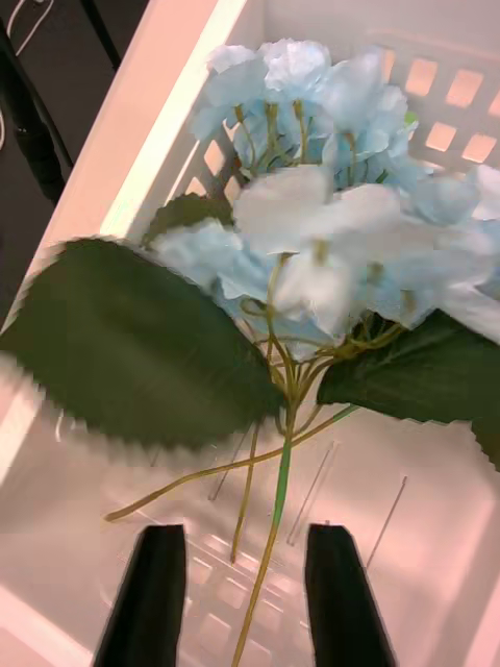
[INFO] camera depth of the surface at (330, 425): 0.276 metres
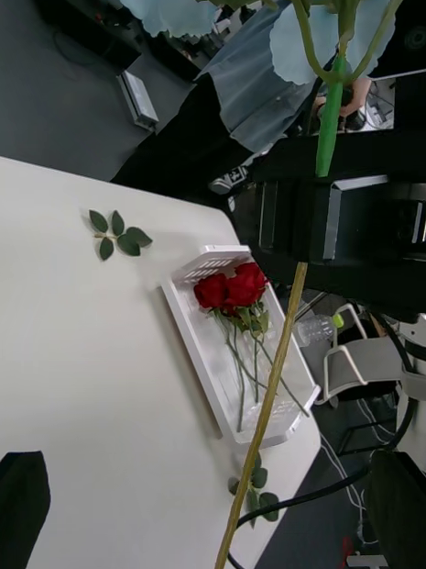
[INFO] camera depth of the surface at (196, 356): 0.639 metres
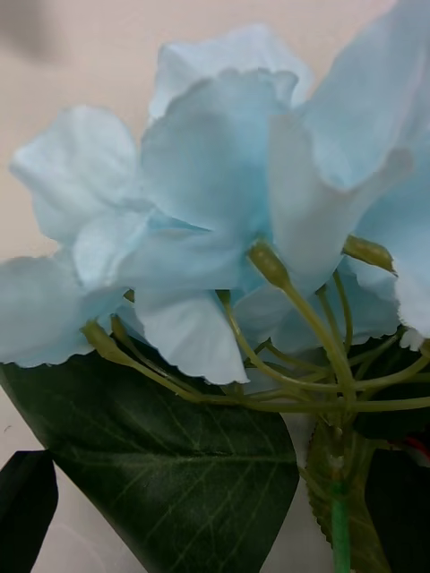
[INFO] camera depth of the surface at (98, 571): 0.132 metres
